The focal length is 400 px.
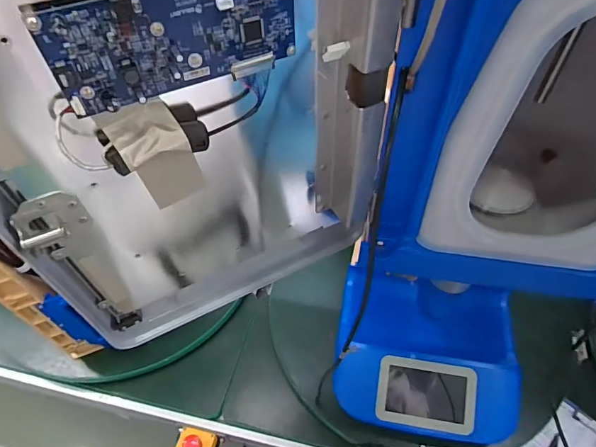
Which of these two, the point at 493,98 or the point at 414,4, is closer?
the point at 414,4

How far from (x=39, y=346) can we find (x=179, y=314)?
2.111 feet

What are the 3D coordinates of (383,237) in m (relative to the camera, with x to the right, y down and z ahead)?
(0.107, 0.019, 0.494)

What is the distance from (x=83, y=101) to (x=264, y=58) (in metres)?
0.136

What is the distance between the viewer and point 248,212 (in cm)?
82.9

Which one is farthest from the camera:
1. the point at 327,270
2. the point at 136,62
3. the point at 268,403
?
the point at 327,270

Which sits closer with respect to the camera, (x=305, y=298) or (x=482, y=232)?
(x=482, y=232)

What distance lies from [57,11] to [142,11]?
0.154 feet

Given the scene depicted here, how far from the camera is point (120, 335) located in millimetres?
466

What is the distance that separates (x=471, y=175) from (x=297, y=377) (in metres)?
0.638

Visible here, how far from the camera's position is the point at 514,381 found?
80.3 centimetres

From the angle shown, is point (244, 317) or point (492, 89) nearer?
point (492, 89)

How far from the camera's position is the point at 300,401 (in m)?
0.855

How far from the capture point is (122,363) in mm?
935

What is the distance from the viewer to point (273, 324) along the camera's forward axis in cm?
95.3

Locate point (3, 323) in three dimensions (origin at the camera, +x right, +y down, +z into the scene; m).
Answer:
(-0.787, 0.269, 1.054)

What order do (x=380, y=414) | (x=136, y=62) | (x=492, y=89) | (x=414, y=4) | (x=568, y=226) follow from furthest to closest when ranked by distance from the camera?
1. (x=380, y=414)
2. (x=568, y=226)
3. (x=492, y=89)
4. (x=414, y=4)
5. (x=136, y=62)

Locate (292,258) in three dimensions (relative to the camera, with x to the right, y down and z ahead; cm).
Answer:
(-0.8, 5.2, 56.4)

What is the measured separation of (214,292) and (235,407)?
472 mm

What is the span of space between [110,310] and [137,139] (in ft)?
0.829

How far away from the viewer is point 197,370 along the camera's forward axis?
983mm

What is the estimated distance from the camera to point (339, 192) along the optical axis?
0.488m

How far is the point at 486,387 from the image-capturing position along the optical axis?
782mm
